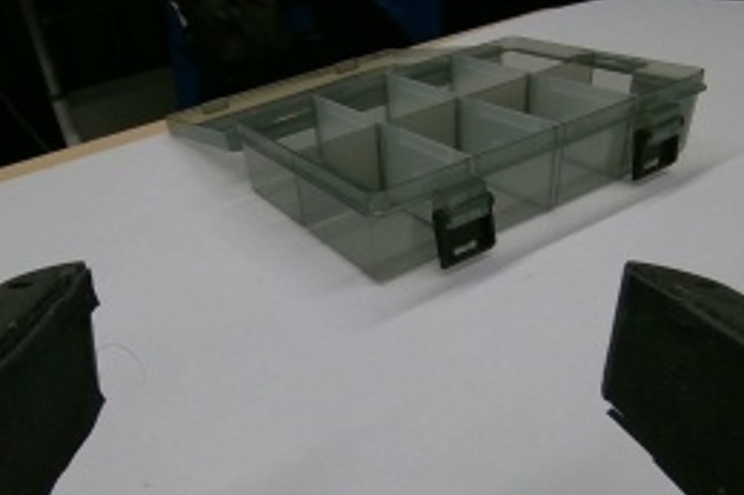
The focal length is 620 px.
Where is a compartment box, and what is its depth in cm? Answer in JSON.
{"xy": [413, 147], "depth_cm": 28.0}
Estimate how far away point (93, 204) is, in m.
0.355
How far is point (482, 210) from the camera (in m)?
0.250
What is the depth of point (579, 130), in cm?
26.9
